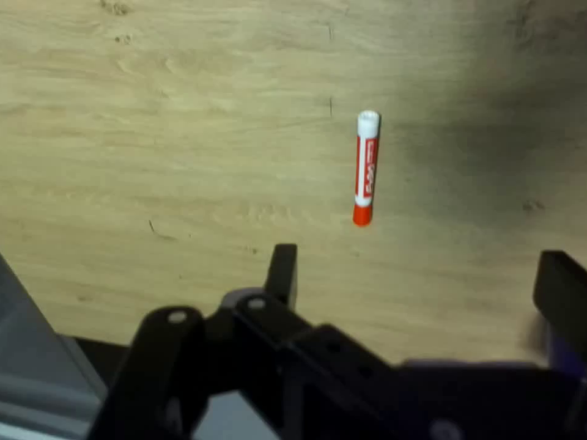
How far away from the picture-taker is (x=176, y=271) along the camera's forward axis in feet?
1.95

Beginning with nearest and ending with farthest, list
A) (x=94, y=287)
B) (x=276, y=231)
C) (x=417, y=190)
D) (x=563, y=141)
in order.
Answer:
(x=563, y=141) → (x=417, y=190) → (x=276, y=231) → (x=94, y=287)

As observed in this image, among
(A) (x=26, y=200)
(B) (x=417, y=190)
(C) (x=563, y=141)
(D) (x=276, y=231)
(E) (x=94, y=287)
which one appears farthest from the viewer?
(E) (x=94, y=287)

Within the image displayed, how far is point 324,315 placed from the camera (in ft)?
1.88

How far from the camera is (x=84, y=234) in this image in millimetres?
598

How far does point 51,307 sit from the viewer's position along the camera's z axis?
747 mm

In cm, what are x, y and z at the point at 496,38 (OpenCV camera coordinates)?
(14.7, -13.2, 31.7)

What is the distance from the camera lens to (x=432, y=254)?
1.507ft

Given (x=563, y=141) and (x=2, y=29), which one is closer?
(x=563, y=141)

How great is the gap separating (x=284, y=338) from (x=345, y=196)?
0.35 m

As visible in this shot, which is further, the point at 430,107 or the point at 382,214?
the point at 382,214

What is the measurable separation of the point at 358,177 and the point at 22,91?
351mm

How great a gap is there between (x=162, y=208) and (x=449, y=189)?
0.32 m

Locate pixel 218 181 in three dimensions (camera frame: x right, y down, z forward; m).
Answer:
(-0.079, -0.041, 0.483)

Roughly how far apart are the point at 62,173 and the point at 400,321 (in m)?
0.43

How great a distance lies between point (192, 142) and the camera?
0.46 m

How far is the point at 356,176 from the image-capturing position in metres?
0.43

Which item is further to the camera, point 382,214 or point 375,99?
point 382,214

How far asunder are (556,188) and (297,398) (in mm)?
363

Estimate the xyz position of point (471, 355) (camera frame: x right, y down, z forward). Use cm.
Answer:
(22.3, 17.0, 54.6)

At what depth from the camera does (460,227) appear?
42.9cm

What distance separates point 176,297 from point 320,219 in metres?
0.27

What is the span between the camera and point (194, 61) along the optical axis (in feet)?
1.31
